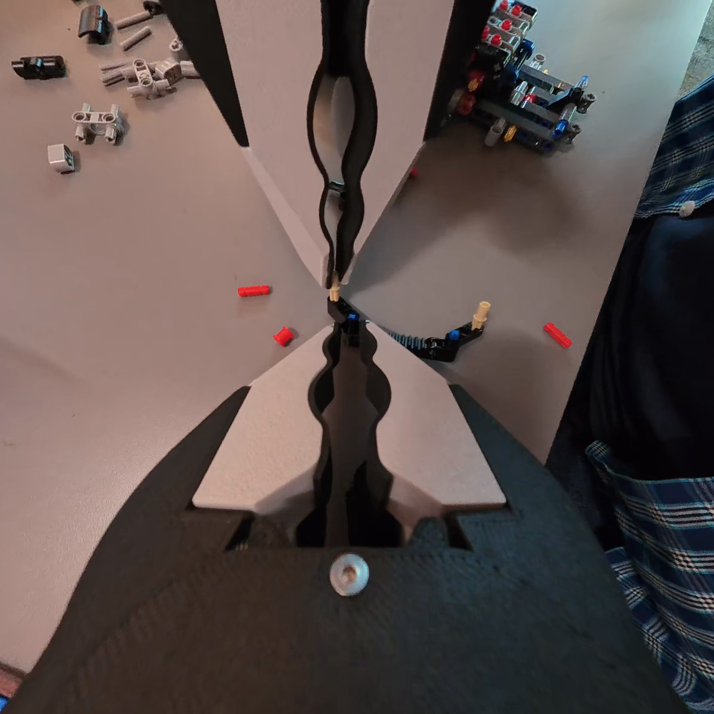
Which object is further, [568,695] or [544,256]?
[544,256]

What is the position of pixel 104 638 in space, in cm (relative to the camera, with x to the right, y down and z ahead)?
(-3.7, 4.2, 4.5)

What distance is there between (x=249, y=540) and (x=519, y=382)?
14.7 cm

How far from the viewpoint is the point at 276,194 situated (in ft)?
0.346

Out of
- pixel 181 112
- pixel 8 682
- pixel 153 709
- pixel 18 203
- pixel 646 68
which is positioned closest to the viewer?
pixel 153 709

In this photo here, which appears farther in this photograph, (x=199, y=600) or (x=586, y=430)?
(x=586, y=430)

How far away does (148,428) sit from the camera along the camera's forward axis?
5.56 inches

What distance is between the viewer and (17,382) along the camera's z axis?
0.465ft

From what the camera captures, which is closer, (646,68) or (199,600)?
(199,600)

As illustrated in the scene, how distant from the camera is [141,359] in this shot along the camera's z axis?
0.149m

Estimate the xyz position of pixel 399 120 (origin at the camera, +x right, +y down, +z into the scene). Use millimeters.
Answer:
(13, -76, 100)

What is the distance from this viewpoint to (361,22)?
82 mm

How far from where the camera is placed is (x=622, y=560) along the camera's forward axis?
0.636ft

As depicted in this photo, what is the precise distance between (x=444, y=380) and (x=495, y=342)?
8.3 centimetres

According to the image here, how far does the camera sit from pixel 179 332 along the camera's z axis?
0.154 metres

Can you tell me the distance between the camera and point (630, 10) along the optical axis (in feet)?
0.806

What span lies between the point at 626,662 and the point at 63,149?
0.925 ft

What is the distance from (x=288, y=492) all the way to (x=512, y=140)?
24.5 centimetres

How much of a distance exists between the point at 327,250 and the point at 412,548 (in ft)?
0.346

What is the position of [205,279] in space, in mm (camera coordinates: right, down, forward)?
(-80, -40, 163)

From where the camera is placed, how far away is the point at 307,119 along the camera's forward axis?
0.092 m

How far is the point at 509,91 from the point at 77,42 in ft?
0.911

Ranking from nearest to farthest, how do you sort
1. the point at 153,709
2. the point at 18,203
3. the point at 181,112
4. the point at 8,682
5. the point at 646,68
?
the point at 153,709 → the point at 8,682 → the point at 18,203 → the point at 181,112 → the point at 646,68
